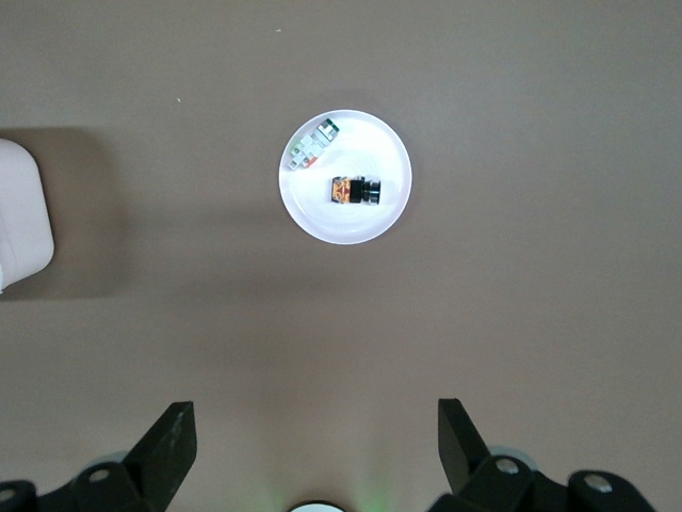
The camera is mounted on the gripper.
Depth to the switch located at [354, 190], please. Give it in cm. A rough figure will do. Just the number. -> 56
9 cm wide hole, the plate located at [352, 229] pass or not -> no
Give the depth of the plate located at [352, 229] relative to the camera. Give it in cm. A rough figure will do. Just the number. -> 60
